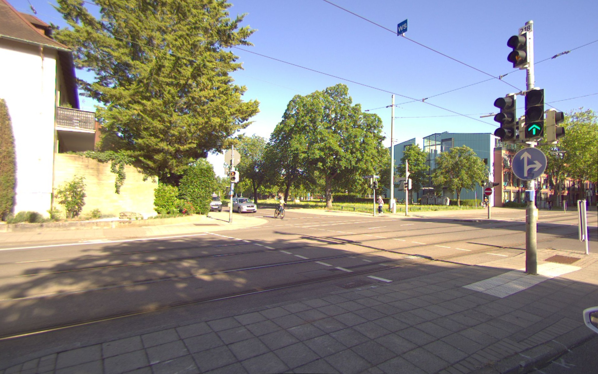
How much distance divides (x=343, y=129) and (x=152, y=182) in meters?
21.0

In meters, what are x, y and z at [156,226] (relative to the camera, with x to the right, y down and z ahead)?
(-6.48, 1.58, 13.73)

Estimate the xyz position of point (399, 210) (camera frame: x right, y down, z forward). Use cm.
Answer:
(993, 207, 3116)

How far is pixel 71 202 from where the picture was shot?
13753mm

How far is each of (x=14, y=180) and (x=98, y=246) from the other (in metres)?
8.28

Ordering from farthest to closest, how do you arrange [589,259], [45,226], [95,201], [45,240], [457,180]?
[457,180] > [95,201] > [45,226] > [45,240] > [589,259]

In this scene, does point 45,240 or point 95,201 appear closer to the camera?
point 45,240

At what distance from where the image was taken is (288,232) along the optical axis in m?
11.7

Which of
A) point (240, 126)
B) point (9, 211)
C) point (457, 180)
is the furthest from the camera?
point (457, 180)

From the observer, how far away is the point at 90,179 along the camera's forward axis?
1516 cm

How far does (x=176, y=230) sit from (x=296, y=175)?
27.0 metres

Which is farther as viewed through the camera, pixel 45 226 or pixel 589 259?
pixel 45 226

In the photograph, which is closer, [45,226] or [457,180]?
[45,226]

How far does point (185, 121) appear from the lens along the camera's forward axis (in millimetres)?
14652

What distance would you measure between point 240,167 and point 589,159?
6392 centimetres

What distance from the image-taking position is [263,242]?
9053mm

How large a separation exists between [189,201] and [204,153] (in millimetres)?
4890

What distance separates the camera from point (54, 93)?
14.4 metres

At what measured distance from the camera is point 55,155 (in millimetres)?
14386

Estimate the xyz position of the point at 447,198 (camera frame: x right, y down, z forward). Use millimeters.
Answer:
(26040, 1564, 54766)

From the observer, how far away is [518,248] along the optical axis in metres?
8.47

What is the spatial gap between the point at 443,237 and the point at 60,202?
16661 millimetres

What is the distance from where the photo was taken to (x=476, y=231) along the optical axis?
12954 mm
